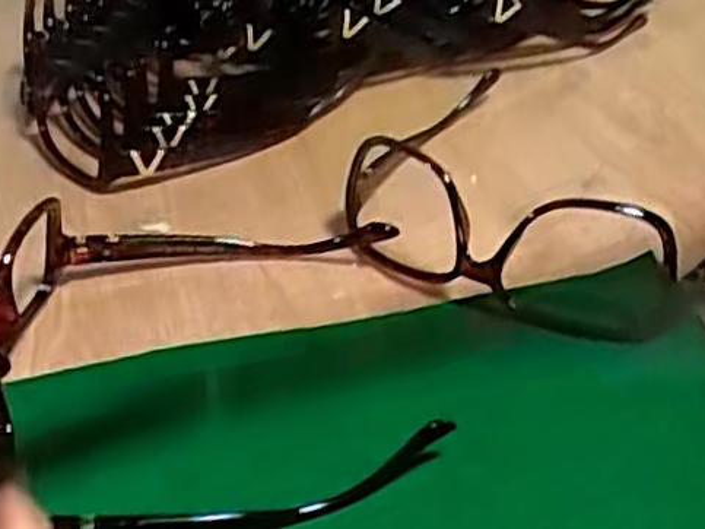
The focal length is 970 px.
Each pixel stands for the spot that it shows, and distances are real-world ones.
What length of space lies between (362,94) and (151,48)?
0.364 feet

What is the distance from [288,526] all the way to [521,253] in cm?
15.8

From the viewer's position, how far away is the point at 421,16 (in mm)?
542

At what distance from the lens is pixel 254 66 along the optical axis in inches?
19.77

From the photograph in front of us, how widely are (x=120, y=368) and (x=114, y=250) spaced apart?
57 mm

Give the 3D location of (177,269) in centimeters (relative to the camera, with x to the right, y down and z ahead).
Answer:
(-7.1, 0.2, 39.4)

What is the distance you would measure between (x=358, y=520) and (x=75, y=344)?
0.141 metres

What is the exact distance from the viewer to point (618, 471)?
1.024ft

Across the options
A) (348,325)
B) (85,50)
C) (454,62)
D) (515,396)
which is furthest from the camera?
(454,62)

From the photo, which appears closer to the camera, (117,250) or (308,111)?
(117,250)

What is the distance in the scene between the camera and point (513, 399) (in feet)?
1.108

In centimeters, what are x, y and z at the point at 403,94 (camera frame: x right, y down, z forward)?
(2.7, -9.0, 51.7)

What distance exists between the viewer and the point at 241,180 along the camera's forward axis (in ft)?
1.531

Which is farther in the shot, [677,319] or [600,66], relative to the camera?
[600,66]

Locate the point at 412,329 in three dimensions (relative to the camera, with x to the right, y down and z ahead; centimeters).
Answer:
(2.3, 2.4, 36.7)

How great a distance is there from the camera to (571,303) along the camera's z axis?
1.232ft

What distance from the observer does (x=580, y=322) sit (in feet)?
1.208

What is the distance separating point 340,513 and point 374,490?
0.046 feet

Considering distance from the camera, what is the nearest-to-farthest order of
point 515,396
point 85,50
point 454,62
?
point 515,396 → point 85,50 → point 454,62

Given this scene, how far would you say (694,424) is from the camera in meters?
0.321

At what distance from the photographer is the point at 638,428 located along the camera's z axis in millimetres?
325

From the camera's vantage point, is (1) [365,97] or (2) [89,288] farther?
(1) [365,97]

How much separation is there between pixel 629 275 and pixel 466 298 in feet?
0.222
